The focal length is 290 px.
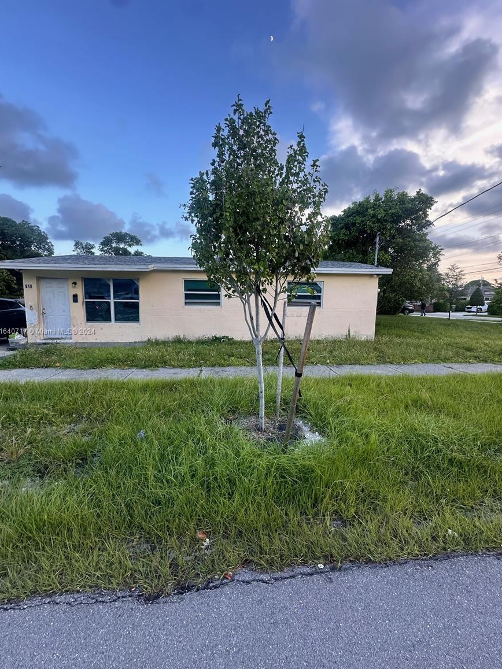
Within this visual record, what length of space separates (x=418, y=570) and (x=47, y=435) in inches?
135

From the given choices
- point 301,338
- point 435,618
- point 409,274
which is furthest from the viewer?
point 409,274

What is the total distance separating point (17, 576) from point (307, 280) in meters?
3.14

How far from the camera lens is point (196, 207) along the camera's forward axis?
9.36 ft

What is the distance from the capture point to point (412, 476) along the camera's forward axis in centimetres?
255

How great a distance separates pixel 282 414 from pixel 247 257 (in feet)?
6.38

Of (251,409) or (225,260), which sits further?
(251,409)

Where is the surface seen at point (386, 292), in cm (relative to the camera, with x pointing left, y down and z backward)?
(-778, -244, -1691)

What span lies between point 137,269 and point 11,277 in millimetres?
17570

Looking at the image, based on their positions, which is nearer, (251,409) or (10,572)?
(10,572)

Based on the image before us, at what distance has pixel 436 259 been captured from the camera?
653 inches

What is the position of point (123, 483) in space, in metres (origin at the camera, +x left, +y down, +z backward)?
(0.99, 1.15, -2.28)

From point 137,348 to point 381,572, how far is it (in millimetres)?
7380

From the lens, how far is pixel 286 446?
281 cm

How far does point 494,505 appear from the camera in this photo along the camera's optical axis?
7.46 ft

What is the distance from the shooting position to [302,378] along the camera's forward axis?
514 centimetres

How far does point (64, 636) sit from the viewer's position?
1.37 metres

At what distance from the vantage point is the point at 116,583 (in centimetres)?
160

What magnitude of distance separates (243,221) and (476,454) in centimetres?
309

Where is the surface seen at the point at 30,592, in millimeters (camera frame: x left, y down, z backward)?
(1170, 1368, -1569)

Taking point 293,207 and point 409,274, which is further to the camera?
point 409,274

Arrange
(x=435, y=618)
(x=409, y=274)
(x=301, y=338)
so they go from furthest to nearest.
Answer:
(x=409, y=274), (x=301, y=338), (x=435, y=618)

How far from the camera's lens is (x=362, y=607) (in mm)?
1512
